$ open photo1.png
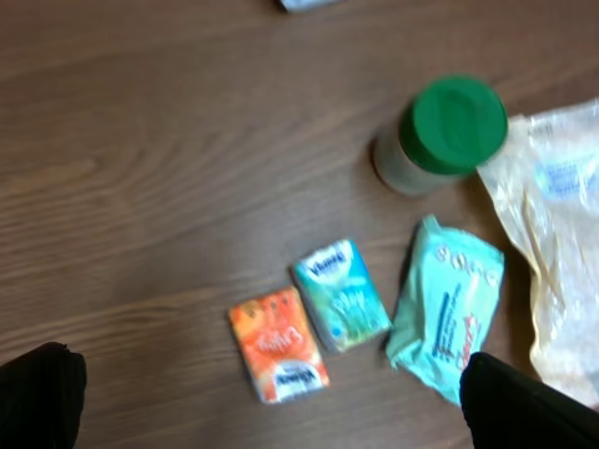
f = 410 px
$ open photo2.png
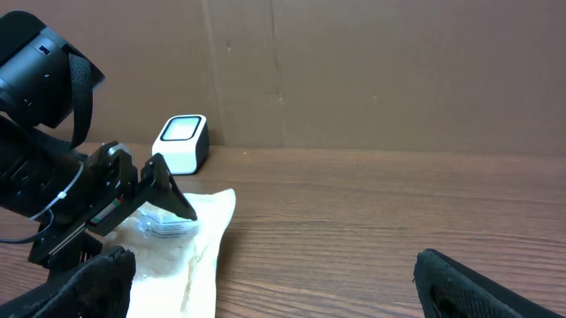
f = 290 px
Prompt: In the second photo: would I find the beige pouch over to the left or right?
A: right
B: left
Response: B

